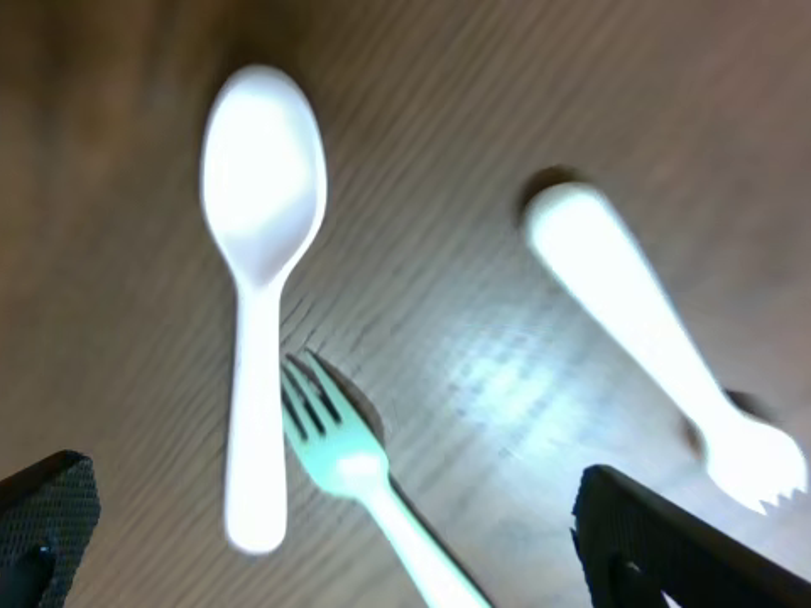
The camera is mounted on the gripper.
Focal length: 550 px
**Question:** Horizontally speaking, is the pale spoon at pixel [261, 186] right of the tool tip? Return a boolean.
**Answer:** False

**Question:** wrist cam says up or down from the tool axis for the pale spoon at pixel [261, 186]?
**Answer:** Up.

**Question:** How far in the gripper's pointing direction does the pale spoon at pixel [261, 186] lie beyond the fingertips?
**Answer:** Approximately 67 millimetres.

